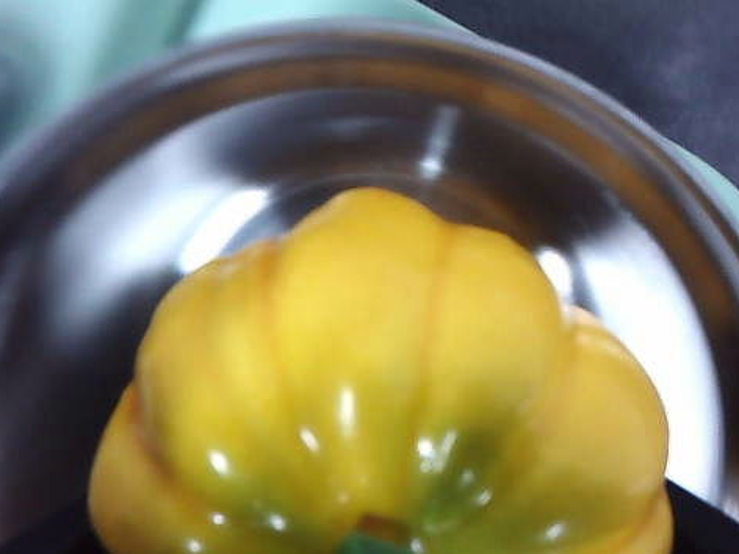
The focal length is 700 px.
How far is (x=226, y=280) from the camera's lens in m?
0.09

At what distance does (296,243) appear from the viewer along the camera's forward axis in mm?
89

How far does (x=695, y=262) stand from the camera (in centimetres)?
15.9

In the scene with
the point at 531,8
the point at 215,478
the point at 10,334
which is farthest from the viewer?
the point at 531,8

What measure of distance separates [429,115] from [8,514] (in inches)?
4.99

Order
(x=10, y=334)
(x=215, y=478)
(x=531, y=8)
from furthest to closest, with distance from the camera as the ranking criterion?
1. (x=531, y=8)
2. (x=10, y=334)
3. (x=215, y=478)

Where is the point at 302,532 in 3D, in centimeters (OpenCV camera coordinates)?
(-0.7, 2.8, 7.6)

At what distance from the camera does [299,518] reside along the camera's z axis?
7.5 centimetres

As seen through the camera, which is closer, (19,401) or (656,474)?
(656,474)

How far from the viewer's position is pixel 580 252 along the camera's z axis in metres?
0.17

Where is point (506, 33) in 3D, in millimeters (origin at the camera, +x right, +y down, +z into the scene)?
(45, -80, 235)

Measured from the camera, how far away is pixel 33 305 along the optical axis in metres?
0.15

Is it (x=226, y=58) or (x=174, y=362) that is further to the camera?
(x=226, y=58)

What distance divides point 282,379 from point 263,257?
0.02 m

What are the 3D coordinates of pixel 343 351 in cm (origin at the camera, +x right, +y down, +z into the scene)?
(-0.3, 0.8, 7.8)

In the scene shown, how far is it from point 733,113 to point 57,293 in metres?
0.21

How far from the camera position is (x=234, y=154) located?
0.524 feet

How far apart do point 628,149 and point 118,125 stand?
107 millimetres

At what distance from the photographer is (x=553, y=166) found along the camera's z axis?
6.17 inches

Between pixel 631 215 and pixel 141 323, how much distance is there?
113mm

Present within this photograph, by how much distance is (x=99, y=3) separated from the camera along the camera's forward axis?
16.3 centimetres

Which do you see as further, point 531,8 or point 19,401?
point 531,8
